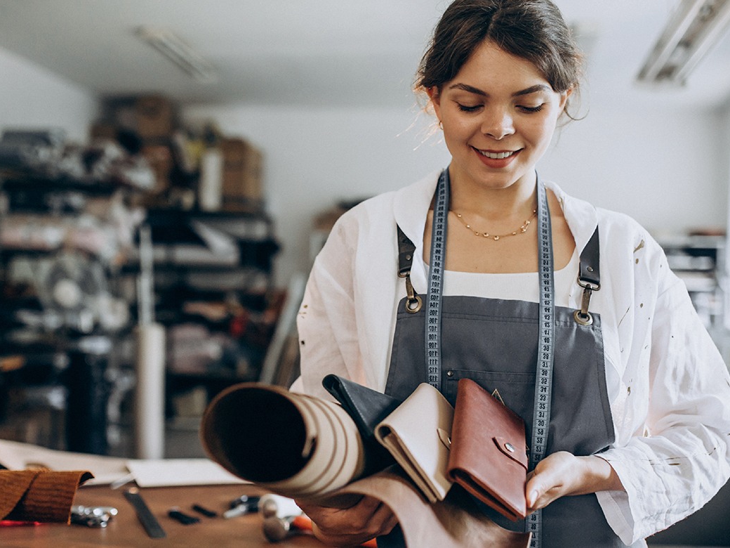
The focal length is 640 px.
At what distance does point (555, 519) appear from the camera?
3.01ft

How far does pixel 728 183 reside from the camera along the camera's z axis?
6.05 m

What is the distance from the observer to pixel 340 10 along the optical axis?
13.7ft

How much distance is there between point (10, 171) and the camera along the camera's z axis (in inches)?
143

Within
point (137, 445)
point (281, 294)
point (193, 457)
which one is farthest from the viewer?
point (281, 294)

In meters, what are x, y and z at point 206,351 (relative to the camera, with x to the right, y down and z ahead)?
(-1.40, 0.68, 5.65)

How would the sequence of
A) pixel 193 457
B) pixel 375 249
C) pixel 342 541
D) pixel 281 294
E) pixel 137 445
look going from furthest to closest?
pixel 281 294 > pixel 193 457 > pixel 137 445 > pixel 375 249 > pixel 342 541

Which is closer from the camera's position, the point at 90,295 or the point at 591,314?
the point at 591,314

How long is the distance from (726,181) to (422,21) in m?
3.69

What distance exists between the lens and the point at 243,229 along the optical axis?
6.66 meters

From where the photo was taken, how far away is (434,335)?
0.95m

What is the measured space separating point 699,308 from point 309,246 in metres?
3.70

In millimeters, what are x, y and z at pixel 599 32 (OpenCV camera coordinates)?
(1581, -1627, 4282)

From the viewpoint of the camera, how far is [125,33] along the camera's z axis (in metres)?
4.68

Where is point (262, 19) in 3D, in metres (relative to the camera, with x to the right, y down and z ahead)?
(-0.69, -1.72, 4.34)

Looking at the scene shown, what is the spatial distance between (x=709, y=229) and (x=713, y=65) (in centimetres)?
155

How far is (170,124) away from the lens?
6268 millimetres

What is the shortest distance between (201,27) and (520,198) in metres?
4.06

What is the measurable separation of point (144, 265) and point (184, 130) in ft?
9.34

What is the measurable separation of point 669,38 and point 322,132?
4005 millimetres

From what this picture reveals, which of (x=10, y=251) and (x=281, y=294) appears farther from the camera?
(x=281, y=294)

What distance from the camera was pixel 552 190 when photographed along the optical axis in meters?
1.09

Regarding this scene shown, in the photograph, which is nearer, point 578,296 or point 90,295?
point 578,296
